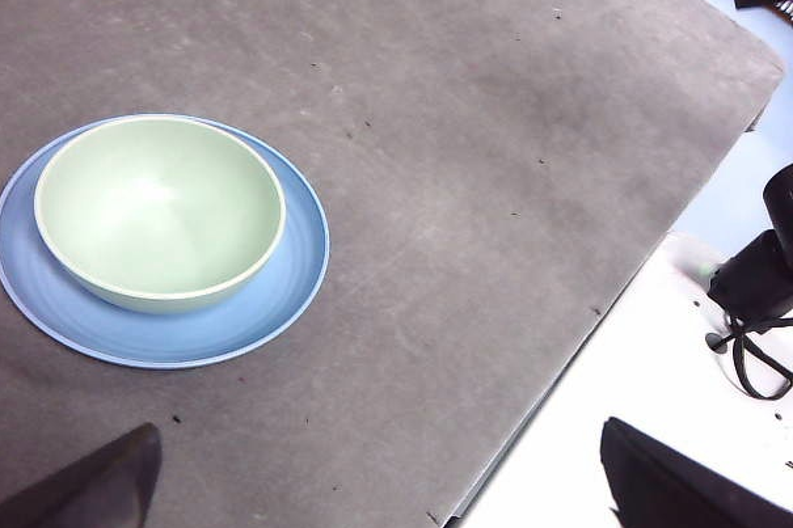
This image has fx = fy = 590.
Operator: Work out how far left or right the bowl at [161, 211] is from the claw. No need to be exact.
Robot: 15 cm to the left, roughly.
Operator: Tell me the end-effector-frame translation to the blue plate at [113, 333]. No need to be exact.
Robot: It's 16 cm to the left, 7 cm down and 22 cm forward in the gripper's frame.
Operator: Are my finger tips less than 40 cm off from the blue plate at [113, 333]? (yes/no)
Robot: Yes.
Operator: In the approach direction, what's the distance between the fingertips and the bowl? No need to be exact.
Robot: Roughly 30 cm.
